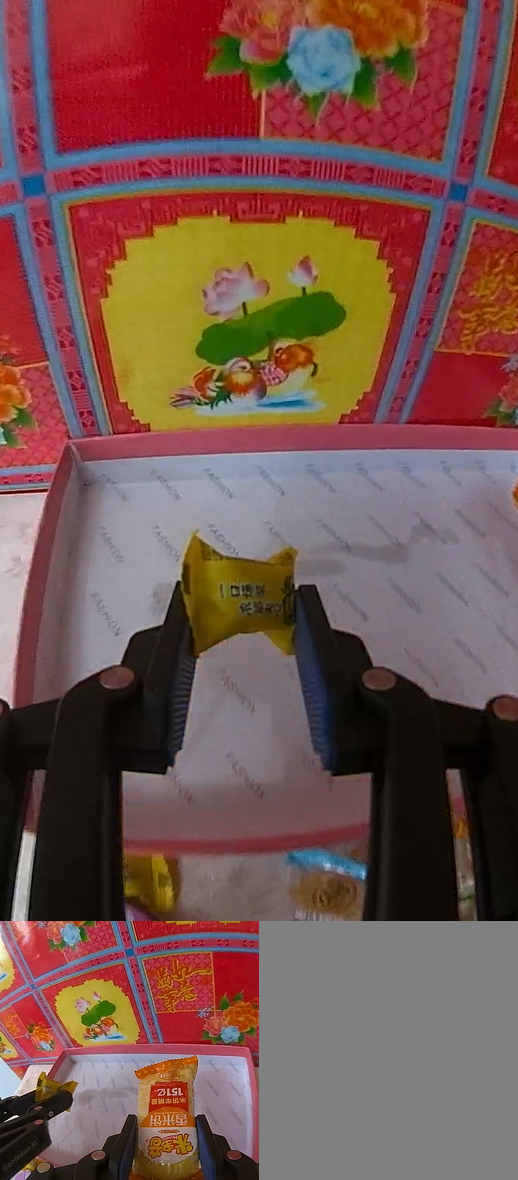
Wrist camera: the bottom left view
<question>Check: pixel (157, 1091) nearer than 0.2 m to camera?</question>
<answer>Yes.</answer>
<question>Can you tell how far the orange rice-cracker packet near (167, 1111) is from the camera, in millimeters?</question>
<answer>Around 108 mm.</answer>
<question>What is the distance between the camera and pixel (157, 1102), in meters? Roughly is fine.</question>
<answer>Around 0.11 m.</answer>
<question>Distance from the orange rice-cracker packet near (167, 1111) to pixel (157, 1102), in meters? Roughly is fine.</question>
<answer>Around 0.01 m.</answer>
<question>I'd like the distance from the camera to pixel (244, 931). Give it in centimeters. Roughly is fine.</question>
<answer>Around 11 cm.</answer>
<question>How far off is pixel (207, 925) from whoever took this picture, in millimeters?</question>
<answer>Around 121 mm.</answer>
